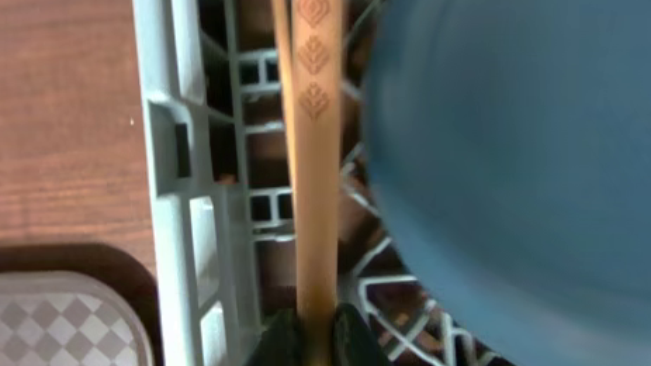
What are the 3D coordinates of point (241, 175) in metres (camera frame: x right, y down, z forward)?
(-0.041, -0.004, 0.219)

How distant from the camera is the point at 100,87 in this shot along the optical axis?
0.775 ft

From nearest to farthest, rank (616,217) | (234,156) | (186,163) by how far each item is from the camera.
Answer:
1. (616,217)
2. (186,163)
3. (234,156)

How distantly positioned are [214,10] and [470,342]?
204 millimetres

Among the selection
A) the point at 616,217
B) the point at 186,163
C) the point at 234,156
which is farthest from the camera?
the point at 234,156

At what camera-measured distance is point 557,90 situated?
0.130 metres

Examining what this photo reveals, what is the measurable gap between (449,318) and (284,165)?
110 mm

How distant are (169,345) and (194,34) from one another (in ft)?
0.349

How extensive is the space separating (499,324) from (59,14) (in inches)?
9.98

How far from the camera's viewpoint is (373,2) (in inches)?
8.61

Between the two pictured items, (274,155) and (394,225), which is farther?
(274,155)

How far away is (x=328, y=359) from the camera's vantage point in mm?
86

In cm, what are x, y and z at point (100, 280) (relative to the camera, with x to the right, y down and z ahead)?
(-12.1, 5.2, 23.9)

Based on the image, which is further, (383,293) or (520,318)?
(383,293)

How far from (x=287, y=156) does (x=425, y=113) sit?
0.098m

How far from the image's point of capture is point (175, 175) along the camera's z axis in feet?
0.476

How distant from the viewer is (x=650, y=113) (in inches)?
4.80

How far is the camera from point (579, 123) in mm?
128

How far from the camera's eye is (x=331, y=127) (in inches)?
2.99

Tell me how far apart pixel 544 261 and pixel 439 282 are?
0.032 metres

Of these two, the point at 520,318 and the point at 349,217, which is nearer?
the point at 520,318

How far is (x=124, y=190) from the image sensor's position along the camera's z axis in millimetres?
238

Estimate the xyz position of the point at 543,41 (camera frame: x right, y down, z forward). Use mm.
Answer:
(62, -40, 131)
